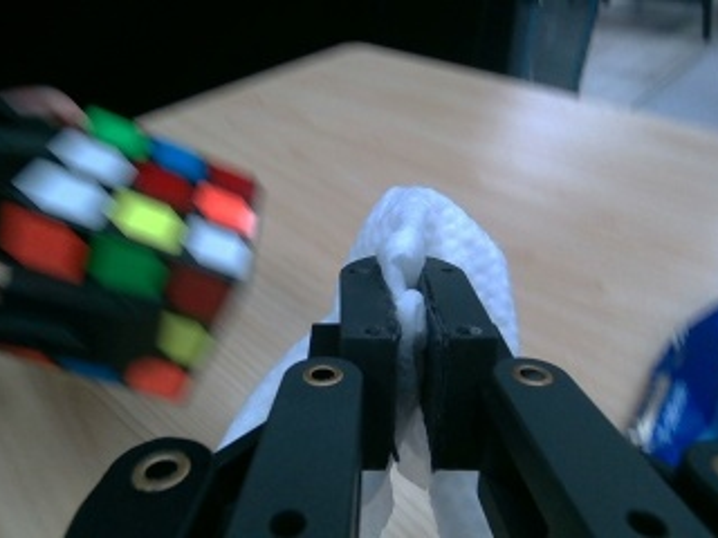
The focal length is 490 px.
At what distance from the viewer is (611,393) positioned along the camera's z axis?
21.3cm

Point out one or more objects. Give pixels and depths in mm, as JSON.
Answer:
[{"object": "white wipe", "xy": [434, 240], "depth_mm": 104}]

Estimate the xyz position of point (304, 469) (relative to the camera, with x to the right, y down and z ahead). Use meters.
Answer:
(-0.006, 0.021, 0.052)

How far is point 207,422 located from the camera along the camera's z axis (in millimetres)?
212

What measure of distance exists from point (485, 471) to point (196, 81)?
118.6 cm

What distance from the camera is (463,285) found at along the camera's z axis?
0.089 meters

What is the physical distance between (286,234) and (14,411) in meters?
0.170

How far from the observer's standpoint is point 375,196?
1.131ft

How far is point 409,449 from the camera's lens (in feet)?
0.297

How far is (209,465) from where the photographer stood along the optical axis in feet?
0.179

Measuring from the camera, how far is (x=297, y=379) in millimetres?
67

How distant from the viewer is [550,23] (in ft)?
5.072

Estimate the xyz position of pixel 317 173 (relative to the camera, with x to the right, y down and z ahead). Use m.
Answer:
(-0.032, -0.073, 0.372)

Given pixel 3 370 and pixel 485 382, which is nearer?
pixel 485 382

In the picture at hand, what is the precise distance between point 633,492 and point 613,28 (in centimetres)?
331.8

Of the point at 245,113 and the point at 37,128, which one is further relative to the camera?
the point at 245,113

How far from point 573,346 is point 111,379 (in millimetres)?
200

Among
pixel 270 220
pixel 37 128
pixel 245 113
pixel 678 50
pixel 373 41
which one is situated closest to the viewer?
pixel 37 128
